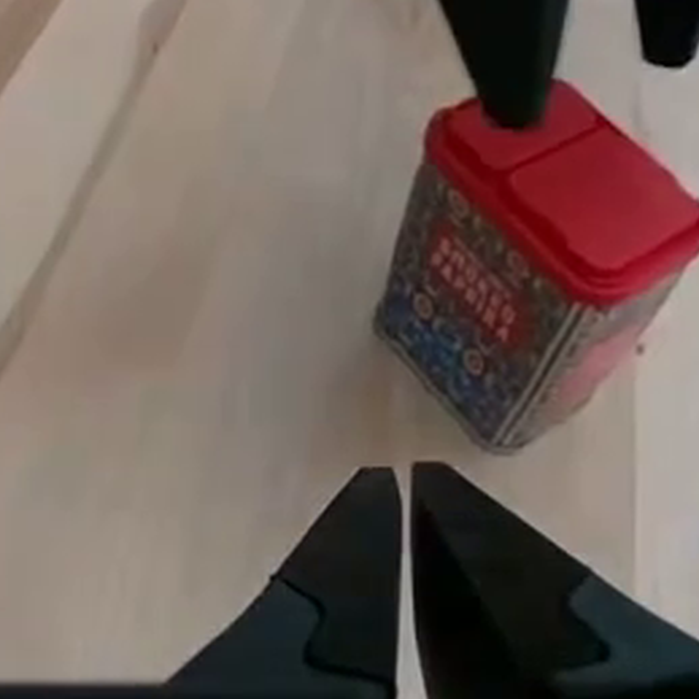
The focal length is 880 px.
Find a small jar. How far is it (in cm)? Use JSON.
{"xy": [557, 230], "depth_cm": 19.5}
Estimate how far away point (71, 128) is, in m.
0.312
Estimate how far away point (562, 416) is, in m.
0.257
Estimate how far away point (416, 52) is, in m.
0.356
